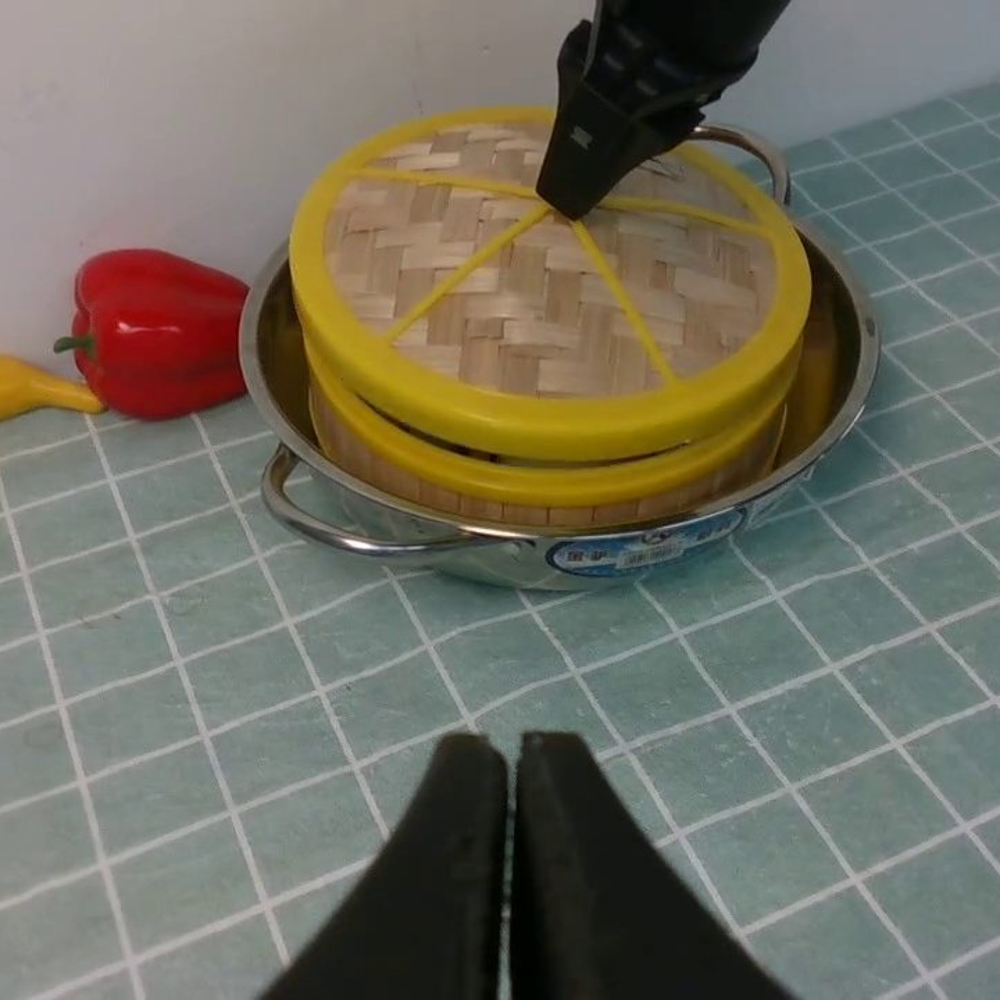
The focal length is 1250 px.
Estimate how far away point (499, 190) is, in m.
0.534
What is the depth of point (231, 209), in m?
0.617
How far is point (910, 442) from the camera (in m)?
0.599
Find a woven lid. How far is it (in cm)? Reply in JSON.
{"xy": [553, 338], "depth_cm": 48.2}
